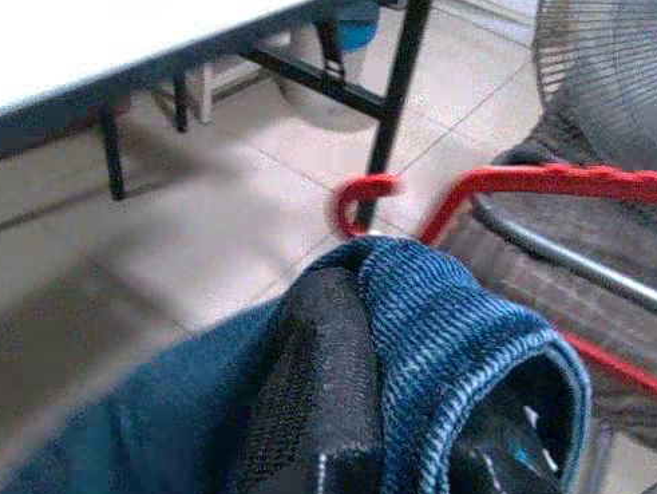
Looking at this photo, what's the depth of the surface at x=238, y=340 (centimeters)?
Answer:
10.5
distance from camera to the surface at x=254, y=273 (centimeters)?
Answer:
107.6
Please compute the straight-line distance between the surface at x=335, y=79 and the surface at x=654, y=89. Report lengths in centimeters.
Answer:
39.7
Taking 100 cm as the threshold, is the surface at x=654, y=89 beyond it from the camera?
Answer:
No
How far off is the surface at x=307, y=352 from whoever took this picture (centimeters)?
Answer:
7.0
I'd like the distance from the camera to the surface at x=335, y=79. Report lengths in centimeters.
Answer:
77.0
